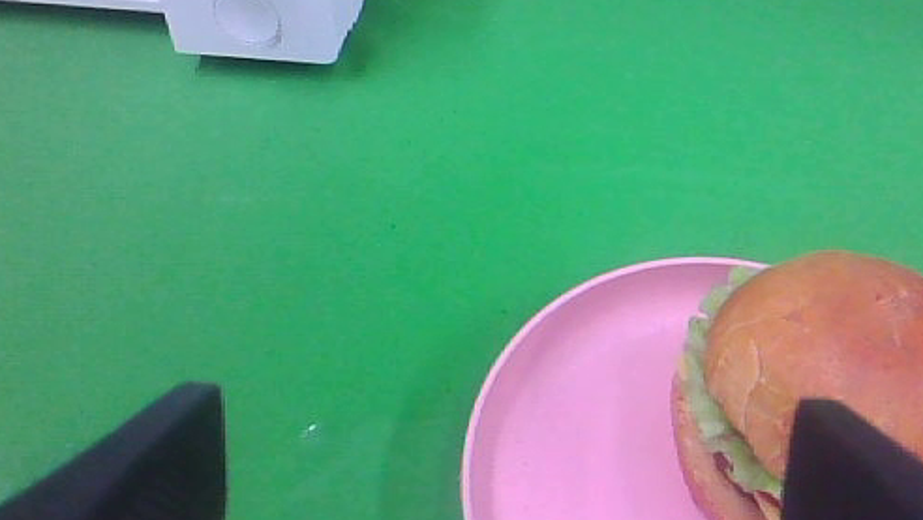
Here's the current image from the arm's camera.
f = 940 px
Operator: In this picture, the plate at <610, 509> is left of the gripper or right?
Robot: right
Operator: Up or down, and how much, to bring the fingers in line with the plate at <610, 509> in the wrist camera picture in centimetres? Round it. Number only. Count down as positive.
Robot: 17
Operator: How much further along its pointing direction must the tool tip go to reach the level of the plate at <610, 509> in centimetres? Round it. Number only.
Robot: 20
